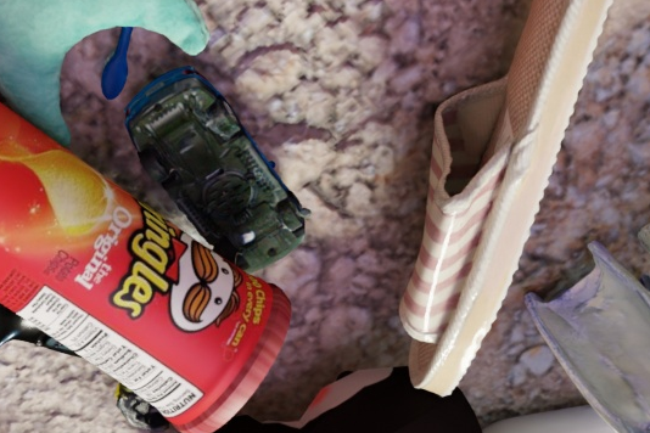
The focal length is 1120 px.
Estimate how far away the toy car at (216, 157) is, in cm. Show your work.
Opposite edges: (148, 82), (279, 260)
True size ≈ 11.0 cm
Size in the image = √((279 - 148)² + (260 - 82)²) = 221 px
Depth = focal length × true size / size in the image = 1120 × 11.0 / 221 = 55.7 cm
